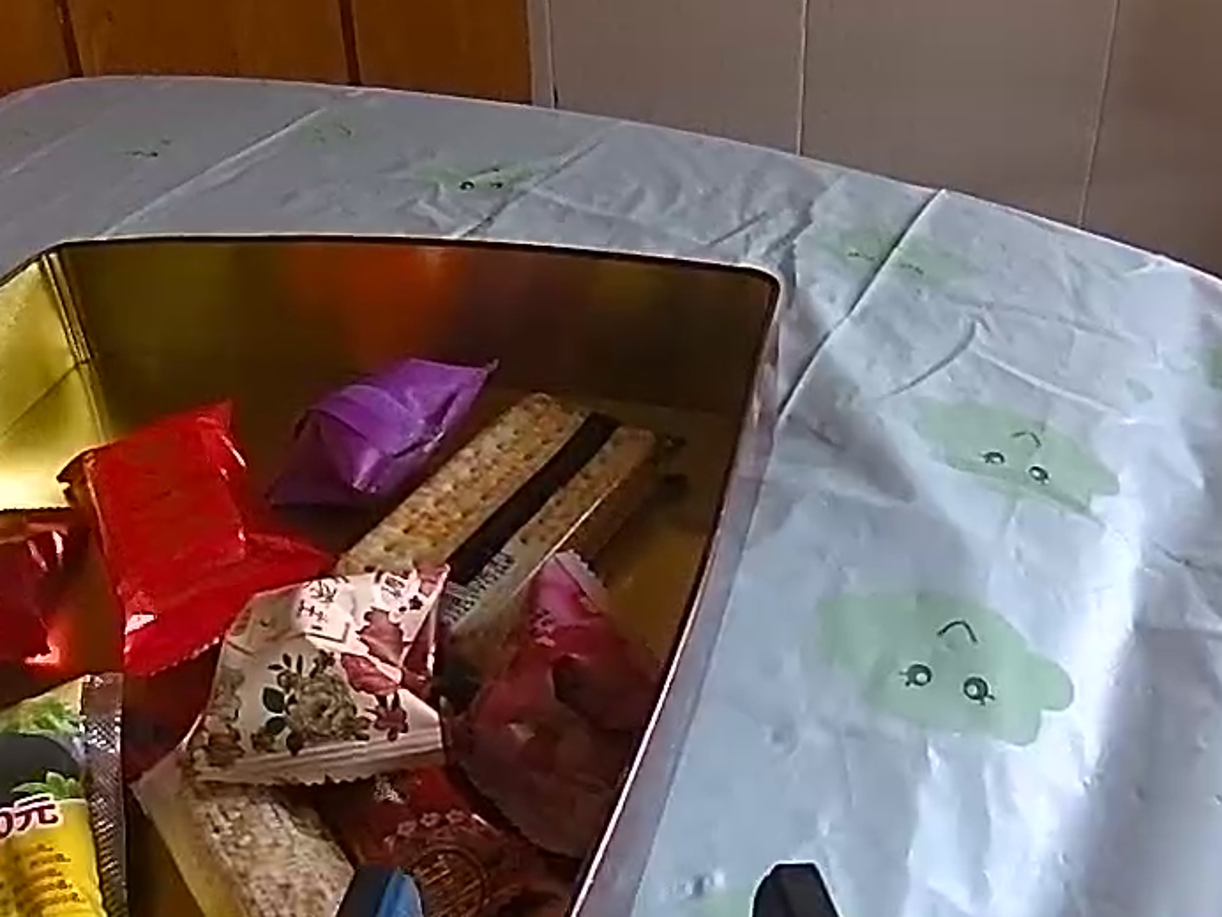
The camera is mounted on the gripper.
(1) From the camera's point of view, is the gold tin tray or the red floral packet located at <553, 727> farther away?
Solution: gold tin tray
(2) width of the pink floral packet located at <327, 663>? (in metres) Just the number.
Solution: 0.043
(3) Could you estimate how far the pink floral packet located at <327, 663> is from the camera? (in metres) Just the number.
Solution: 0.202
